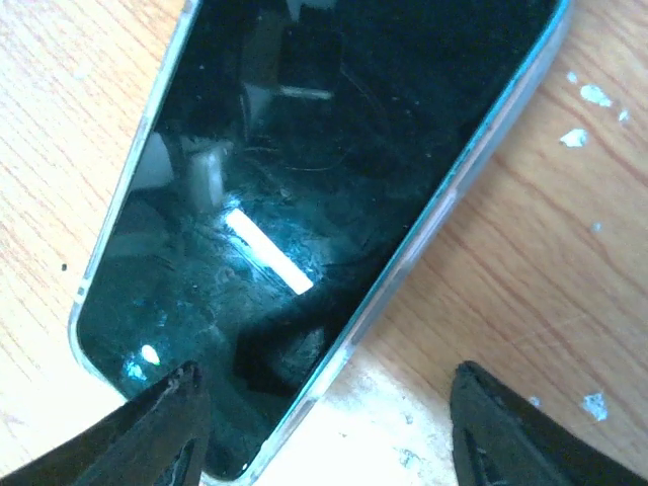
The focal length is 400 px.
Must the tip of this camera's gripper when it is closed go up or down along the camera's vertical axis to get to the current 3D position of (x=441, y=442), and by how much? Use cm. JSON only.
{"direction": "down", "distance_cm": 1.9}

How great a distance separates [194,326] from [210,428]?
0.029 m

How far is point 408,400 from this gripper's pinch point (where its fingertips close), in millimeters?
23

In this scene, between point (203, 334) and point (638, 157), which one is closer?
point (638, 157)

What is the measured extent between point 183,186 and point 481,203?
7.3 centimetres

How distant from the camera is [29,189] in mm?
135

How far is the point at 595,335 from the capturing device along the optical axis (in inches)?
3.39

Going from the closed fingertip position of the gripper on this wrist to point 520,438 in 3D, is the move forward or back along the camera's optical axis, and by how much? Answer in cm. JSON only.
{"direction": "back", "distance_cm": 3.1}

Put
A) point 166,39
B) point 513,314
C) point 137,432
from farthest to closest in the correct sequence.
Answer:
point 166,39 → point 513,314 → point 137,432

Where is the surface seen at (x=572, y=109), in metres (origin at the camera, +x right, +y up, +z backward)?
(0.052, 0.028, -0.083)

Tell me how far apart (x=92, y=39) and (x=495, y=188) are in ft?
0.407

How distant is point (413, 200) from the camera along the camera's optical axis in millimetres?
85

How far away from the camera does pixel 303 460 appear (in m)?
0.113

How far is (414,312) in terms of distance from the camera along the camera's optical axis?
0.098m

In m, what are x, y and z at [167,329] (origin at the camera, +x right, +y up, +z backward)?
(-0.043, -0.025, -0.110)

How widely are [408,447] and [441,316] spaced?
0.120 ft

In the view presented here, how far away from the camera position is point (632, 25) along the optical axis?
0.255 ft

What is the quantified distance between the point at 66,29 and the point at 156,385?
11.5cm

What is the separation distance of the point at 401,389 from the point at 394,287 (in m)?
0.028

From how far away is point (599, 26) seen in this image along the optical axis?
0.079 m

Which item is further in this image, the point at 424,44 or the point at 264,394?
the point at 264,394

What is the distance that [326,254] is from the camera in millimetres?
92

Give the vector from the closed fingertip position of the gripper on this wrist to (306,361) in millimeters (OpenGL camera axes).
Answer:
(-6, 3, -2)

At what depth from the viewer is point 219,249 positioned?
101mm

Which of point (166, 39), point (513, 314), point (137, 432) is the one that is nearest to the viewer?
point (137, 432)

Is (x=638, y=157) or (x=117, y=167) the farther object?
(x=117, y=167)

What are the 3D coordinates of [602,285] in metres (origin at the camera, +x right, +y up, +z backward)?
(0.060, -0.009, -0.085)
